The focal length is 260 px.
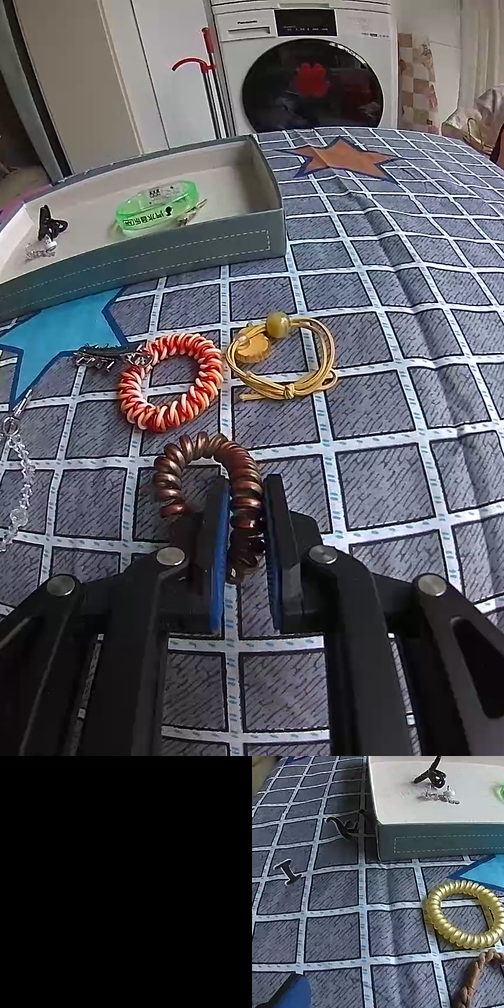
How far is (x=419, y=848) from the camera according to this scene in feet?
0.65

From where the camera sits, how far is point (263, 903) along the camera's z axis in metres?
0.19

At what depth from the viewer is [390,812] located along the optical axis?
25.0cm

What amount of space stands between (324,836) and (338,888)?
70mm

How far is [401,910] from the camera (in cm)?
17.3

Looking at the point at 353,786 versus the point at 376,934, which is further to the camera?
the point at 353,786

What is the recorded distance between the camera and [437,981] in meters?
0.14

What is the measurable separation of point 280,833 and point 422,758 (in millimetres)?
226

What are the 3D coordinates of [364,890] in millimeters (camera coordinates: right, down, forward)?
(-10, 6, 188)

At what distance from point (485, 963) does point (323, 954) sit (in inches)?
3.96

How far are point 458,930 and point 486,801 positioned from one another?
0.18 metres

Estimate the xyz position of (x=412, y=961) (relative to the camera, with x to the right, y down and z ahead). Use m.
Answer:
(0.020, 0.048, 0.149)

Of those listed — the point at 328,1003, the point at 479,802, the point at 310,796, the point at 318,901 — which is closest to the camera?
the point at 328,1003

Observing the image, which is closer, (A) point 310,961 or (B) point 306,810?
(A) point 310,961

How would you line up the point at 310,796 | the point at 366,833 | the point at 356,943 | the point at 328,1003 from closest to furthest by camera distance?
the point at 328,1003
the point at 356,943
the point at 366,833
the point at 310,796

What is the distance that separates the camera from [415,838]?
191mm

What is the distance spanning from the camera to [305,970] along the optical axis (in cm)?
15.1

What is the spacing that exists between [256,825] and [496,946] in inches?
10.22

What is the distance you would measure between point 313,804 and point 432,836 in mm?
151

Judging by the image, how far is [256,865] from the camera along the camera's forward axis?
8.56 inches

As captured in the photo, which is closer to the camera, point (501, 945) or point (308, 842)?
point (501, 945)

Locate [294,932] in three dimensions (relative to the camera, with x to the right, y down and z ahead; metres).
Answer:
(-0.058, 0.034, 0.170)

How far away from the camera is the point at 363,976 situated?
145 millimetres
